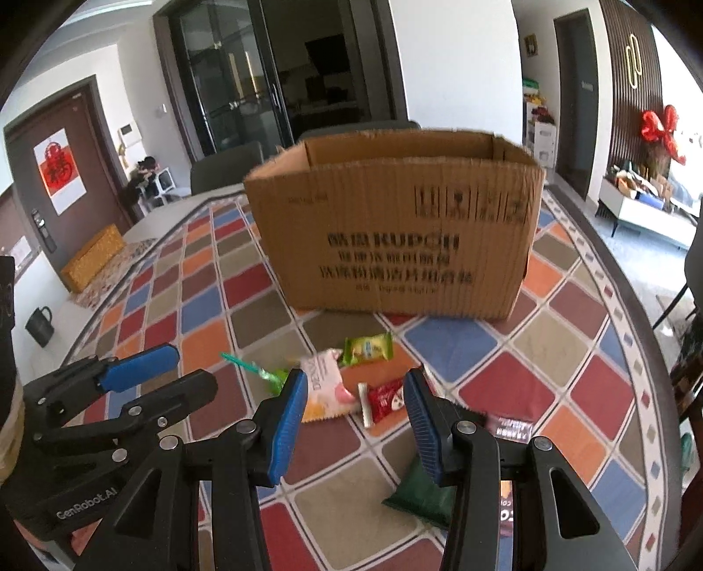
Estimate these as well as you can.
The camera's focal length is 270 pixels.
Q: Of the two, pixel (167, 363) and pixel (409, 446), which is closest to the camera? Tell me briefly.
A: From the camera's viewpoint, the closer of pixel (167, 363) and pixel (409, 446) is pixel (167, 363).
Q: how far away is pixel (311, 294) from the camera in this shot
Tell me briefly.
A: Seen from the camera, pixel (311, 294) lies at a depth of 26.8 centimetres.
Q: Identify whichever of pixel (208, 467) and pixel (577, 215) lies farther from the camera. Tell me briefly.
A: As for pixel (208, 467) and pixel (577, 215), the farther away is pixel (577, 215).
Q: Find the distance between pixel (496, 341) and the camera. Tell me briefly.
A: Seen from the camera, pixel (496, 341) lies at a depth of 22.5 centimetres.
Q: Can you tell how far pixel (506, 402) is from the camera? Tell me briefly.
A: The camera is separated from pixel (506, 402) by 18.2 centimetres.
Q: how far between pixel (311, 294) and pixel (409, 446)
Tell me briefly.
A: Straight-line distance, pixel (311, 294) to pixel (409, 446): 16.8 centimetres.
